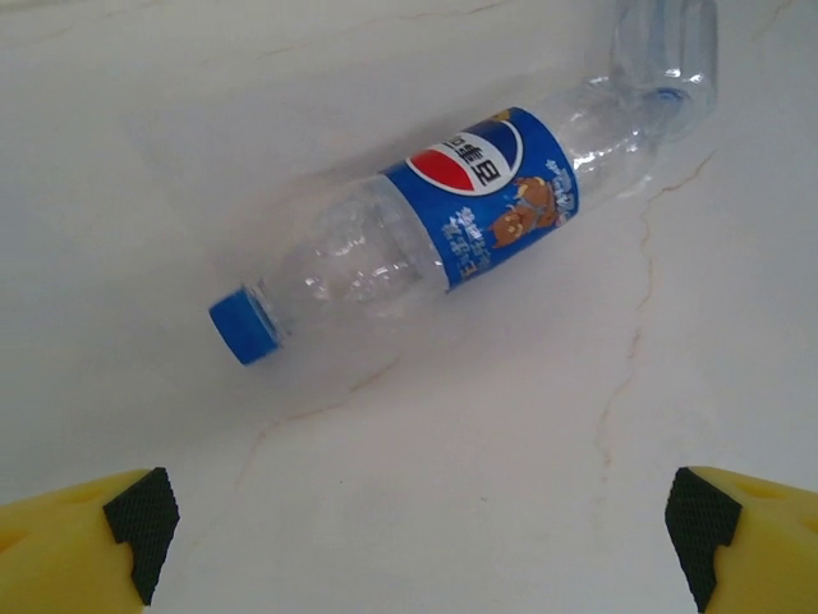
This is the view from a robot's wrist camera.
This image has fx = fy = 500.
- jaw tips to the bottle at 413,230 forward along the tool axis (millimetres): 134
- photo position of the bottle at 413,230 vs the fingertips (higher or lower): higher
